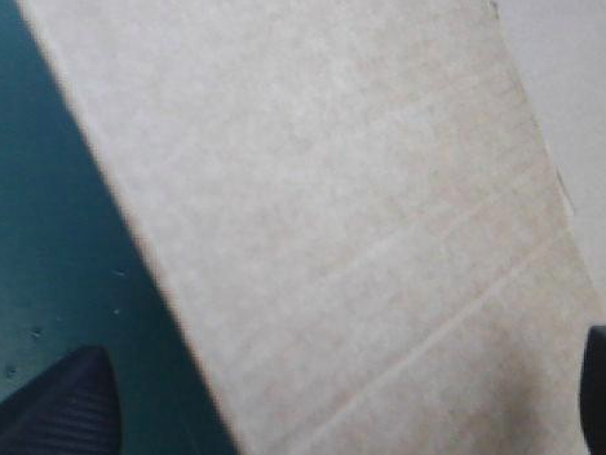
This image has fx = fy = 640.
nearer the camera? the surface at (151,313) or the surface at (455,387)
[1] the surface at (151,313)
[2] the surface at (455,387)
[2] the surface at (455,387)
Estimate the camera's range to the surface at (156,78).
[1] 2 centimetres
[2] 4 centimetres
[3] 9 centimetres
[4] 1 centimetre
[3] 9 centimetres
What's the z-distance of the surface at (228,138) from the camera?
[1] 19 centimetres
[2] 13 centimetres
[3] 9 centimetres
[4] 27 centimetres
[3] 9 centimetres
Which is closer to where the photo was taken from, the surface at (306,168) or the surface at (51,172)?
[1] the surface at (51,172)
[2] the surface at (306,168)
[2] the surface at (306,168)
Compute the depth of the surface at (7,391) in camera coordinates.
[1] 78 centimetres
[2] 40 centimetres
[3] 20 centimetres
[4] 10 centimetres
[3] 20 centimetres
